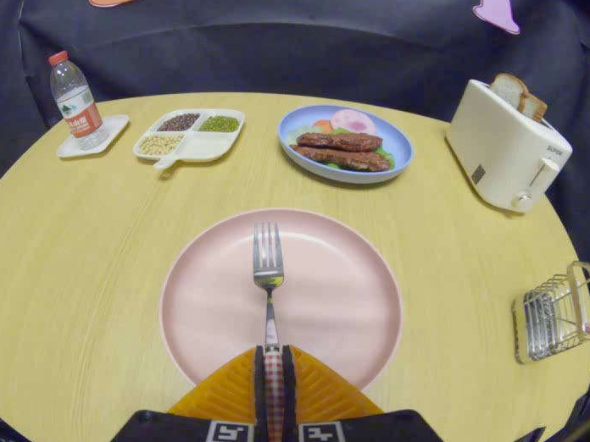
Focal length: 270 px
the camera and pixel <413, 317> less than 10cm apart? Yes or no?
No.
